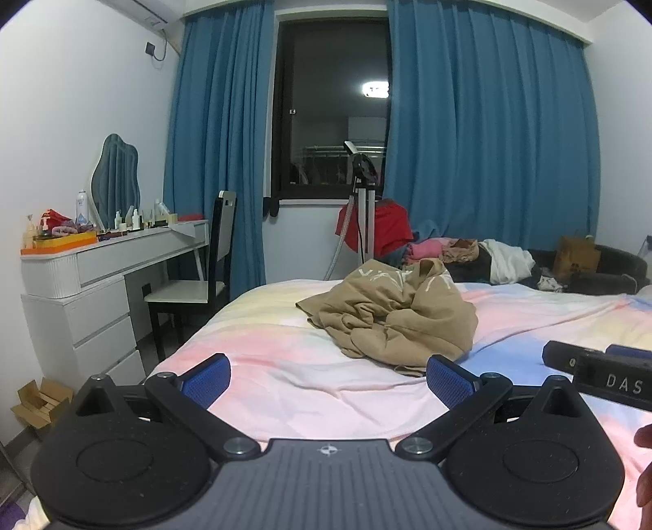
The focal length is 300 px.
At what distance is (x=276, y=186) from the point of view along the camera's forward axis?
1.92 m

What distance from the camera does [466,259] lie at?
53.13 inches

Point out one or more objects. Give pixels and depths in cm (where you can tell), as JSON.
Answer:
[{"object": "bed", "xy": [285, 367], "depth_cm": 44.0}, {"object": "white dresser", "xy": [102, 285], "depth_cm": 92.2}, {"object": "chair", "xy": [196, 285], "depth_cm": 162.8}, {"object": "dark window", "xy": [330, 110]}, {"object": "wavy mirror", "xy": [116, 184]}, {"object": "garment", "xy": [393, 316], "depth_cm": 48.9}]

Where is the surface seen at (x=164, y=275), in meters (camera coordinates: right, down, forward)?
(-1.100, -0.045, 1.839)

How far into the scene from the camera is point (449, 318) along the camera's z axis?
45.8 cm

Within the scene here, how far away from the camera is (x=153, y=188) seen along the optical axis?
65.82 inches

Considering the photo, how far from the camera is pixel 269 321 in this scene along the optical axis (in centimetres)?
58.5

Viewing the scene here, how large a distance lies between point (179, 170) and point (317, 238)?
1058 mm

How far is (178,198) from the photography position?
182.2 centimetres

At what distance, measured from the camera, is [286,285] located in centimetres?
76.6

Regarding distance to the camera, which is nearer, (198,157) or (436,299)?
(436,299)

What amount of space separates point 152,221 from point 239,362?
144.2 cm

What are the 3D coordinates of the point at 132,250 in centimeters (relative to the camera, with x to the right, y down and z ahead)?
(-83.8, -13.6, 110.4)

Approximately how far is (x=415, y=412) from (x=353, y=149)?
1.20 meters

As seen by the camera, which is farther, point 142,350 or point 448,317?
point 142,350

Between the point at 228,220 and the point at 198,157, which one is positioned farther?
the point at 198,157

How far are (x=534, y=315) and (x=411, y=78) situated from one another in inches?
61.77

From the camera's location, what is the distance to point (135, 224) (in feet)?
4.52
